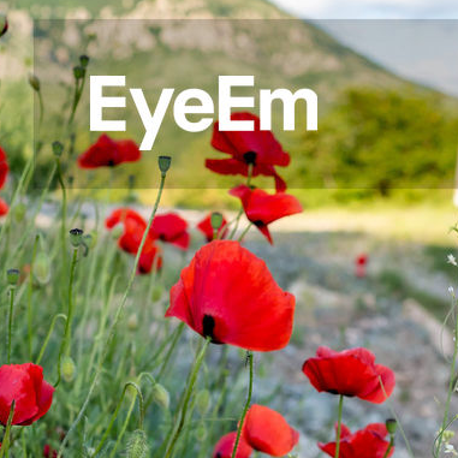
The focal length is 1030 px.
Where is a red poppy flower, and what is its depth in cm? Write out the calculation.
Pixel: (232, 299)
Edges: (184, 269), (290, 333)
Apparent size = sqrt((290 - 184)^2 + (333 - 269)^2) = 124 px
Physical size ≈ 6.8 cm
Distance from the camera = focal length * physical size / apparent size = 1030 * 6.8 / 124 = 56.5 cm
